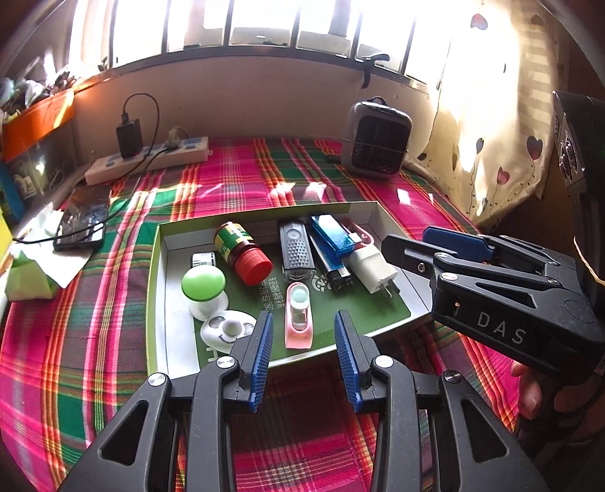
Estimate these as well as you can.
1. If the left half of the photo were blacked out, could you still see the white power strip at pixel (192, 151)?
No.
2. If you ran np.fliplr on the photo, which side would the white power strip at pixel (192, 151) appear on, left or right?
Right.
